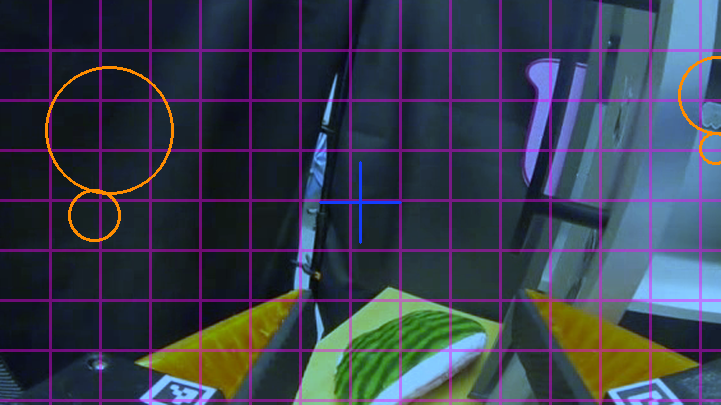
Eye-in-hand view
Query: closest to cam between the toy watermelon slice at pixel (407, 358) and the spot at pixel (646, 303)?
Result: The spot at pixel (646, 303)
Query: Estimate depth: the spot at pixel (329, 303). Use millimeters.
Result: Approx. 915 millimeters
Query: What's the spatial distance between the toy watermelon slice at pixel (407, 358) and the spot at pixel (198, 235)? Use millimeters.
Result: Approx. 365 millimeters
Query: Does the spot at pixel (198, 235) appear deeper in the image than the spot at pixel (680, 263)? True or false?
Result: True
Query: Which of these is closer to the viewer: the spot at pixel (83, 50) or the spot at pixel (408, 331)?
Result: The spot at pixel (83, 50)
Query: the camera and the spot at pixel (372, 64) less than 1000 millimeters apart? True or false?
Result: True
